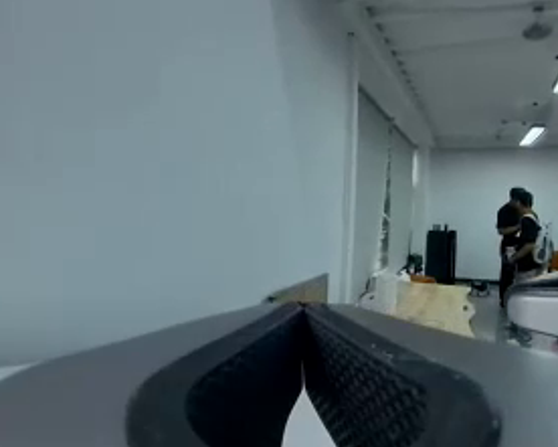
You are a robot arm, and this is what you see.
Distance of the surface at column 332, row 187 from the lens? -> 1.79 m
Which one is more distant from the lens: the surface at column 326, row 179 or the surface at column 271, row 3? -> the surface at column 326, row 179
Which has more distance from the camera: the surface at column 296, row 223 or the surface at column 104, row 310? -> the surface at column 296, row 223
